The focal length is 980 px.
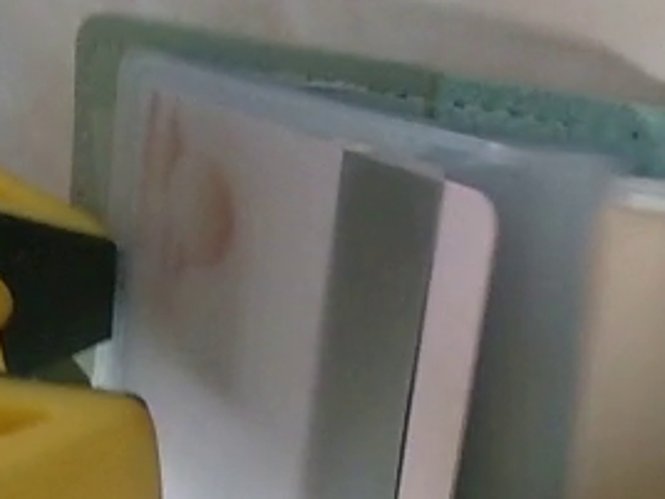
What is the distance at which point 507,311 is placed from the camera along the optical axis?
0.085 metres

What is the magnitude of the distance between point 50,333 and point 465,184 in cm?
6.5

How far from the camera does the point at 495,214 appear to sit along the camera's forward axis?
8.1cm

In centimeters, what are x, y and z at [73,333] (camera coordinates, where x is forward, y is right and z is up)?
(12.7, -3.2, -1.1)

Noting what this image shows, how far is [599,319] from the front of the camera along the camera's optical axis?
0.082 metres

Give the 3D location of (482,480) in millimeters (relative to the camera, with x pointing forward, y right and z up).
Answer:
(88, 14, -21)

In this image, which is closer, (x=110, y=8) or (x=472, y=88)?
(x=472, y=88)

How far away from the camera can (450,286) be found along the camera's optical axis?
0.083m

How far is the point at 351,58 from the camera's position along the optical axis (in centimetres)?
10.8

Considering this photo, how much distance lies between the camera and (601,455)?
0.271 ft

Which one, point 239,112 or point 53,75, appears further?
point 53,75

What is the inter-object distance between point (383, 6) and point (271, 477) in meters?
0.051

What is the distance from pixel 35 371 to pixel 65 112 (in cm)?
3.8

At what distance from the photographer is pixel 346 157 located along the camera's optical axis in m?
0.093

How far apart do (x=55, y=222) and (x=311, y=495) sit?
4.6 centimetres

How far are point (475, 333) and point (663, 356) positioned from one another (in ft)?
0.052

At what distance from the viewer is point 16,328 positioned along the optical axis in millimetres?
124

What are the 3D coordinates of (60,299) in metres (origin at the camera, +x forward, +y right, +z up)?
(0.124, -0.032, -0.006)

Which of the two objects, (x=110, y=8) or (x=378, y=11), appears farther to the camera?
(x=110, y=8)

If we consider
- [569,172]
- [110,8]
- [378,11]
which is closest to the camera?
[569,172]

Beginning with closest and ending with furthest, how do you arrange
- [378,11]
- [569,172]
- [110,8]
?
1. [569,172]
2. [378,11]
3. [110,8]

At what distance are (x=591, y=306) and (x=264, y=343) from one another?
0.037 meters

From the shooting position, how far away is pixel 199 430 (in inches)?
4.55
